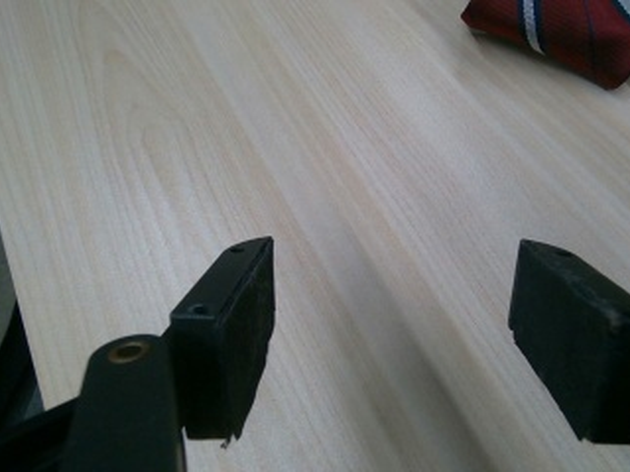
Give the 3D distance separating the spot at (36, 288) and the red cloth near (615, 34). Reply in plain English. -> The distance from the spot at (36, 288) to the red cloth near (615, 34) is 0.231 m.
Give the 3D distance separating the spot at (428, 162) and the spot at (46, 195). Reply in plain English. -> The distance from the spot at (428, 162) to the spot at (46, 195) is 0.157 m.
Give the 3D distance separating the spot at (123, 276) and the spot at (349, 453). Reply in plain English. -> The distance from the spot at (123, 276) to the spot at (349, 453) is 0.104 m.
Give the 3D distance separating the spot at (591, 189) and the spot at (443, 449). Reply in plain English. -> The distance from the spot at (591, 189) to the spot at (443, 449) is 0.100 m.
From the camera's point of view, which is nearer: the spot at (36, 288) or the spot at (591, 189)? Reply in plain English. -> In the comparison between the spot at (36, 288) and the spot at (591, 189), the closer to the camera is the spot at (591, 189).
